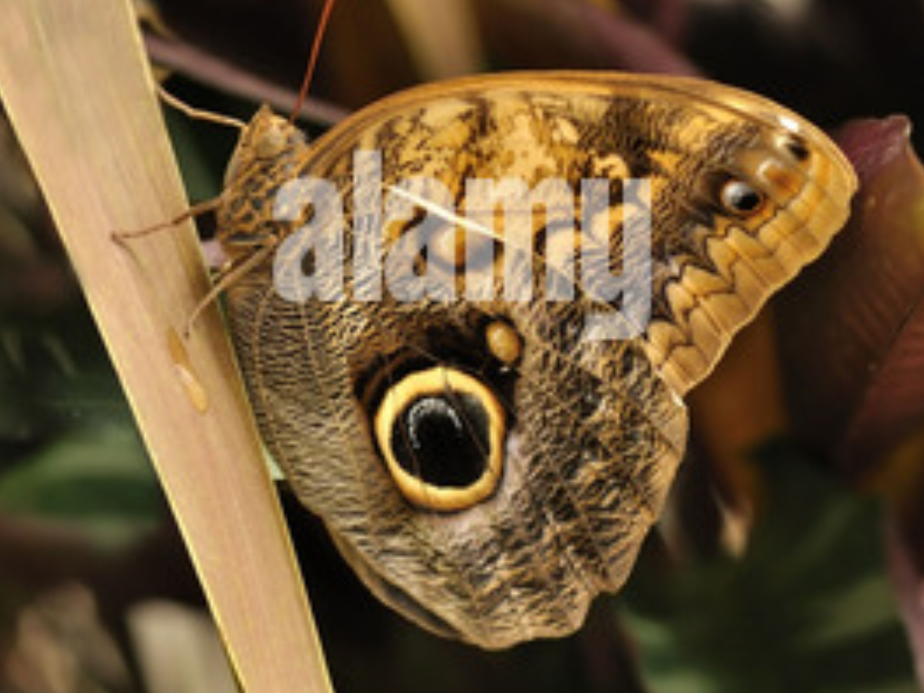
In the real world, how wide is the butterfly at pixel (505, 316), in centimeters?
~7.2 cm
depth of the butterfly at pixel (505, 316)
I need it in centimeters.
~31.4 cm
